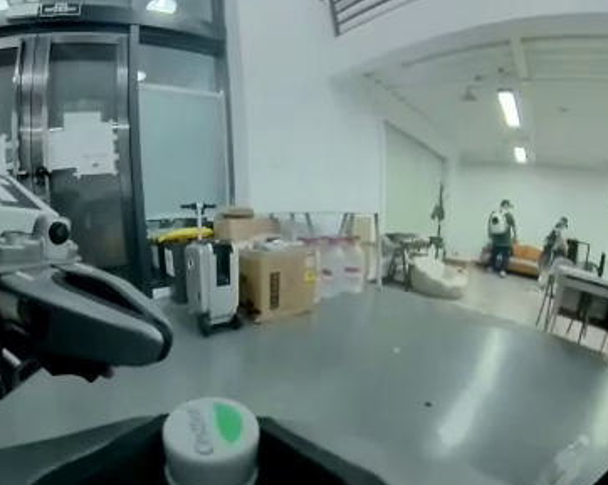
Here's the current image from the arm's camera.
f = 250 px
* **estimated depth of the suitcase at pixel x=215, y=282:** 4 feet.
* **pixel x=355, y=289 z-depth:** 8 feet.
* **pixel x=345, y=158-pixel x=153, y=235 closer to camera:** Pixel x=153, y=235.
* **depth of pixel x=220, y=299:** 4 feet.
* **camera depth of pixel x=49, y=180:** 4 feet.
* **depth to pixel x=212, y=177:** 8 feet.
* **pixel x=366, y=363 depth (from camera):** 4 feet.
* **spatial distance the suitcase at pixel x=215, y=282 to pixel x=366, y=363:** 3 feet.
